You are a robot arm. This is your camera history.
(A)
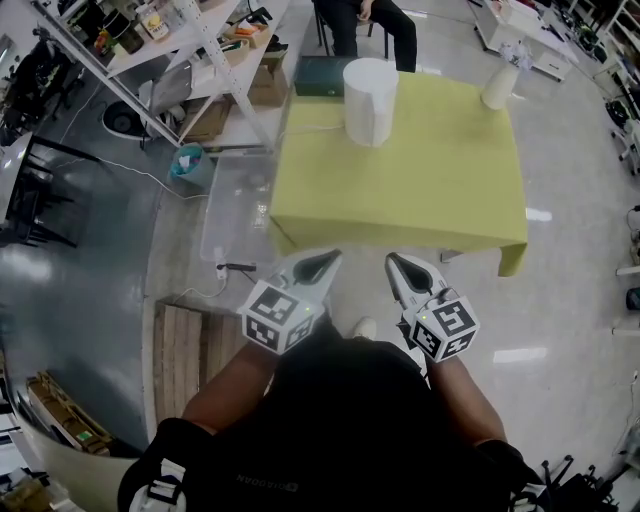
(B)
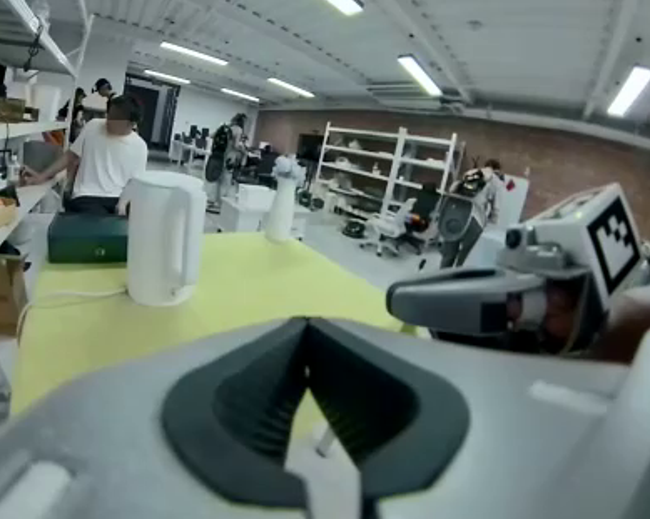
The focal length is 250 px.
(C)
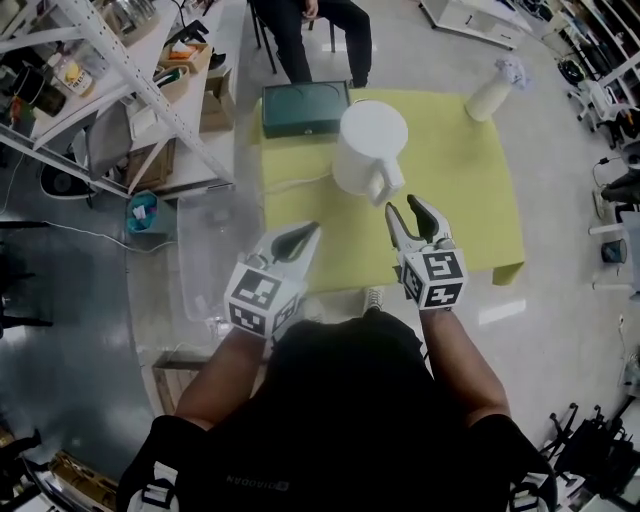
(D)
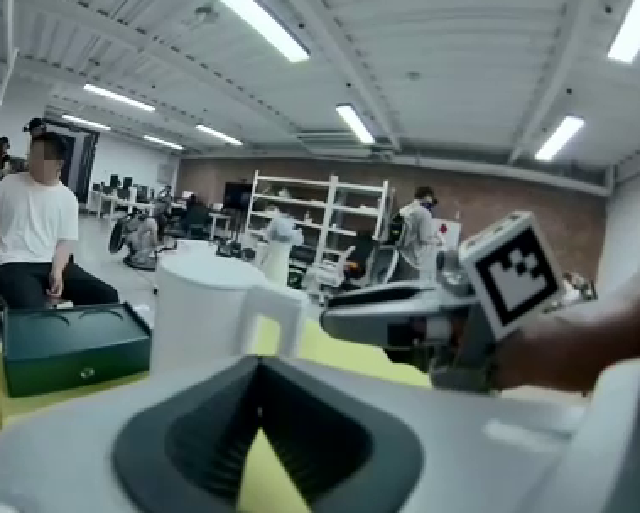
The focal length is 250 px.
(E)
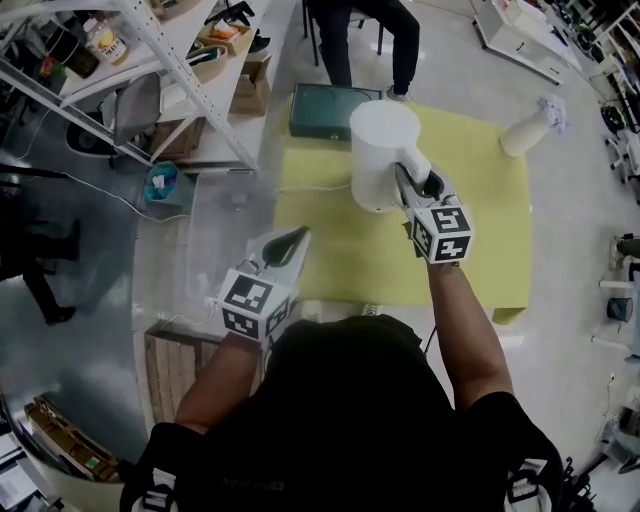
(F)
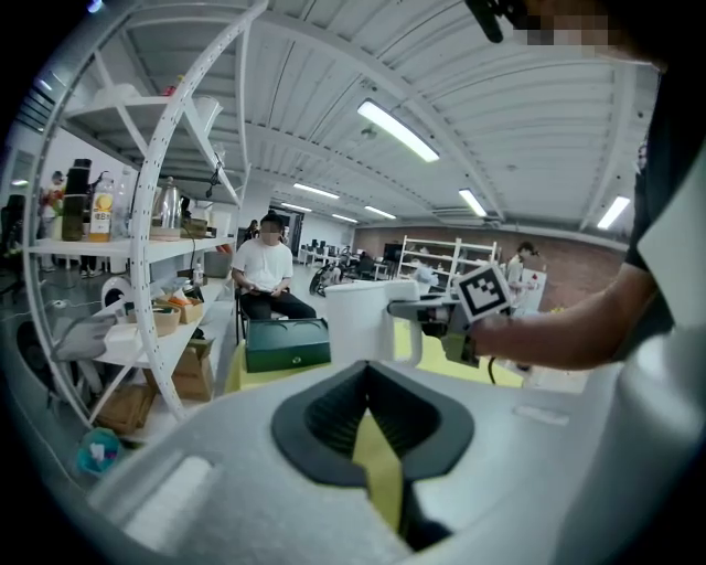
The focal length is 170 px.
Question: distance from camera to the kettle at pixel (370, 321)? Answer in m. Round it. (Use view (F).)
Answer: 0.3 meters or so.

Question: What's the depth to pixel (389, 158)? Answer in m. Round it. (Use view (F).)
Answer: The depth is 2.6 meters.

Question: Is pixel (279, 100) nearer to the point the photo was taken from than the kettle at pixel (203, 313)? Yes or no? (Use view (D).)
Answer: No

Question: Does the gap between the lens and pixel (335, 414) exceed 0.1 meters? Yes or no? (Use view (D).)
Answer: No

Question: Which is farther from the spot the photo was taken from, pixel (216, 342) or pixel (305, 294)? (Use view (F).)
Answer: Pixel (305, 294) lies farther out.

